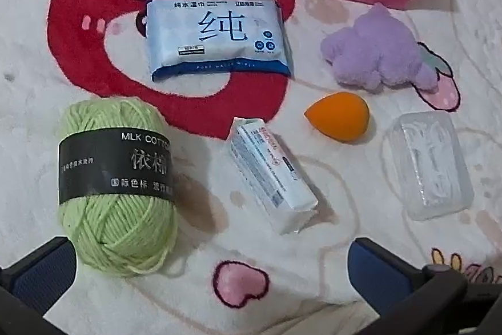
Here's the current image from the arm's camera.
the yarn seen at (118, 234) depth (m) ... 0.245
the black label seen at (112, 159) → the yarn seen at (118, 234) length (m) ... 0.045
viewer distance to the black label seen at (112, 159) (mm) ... 250
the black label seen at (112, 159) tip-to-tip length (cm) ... 7.2
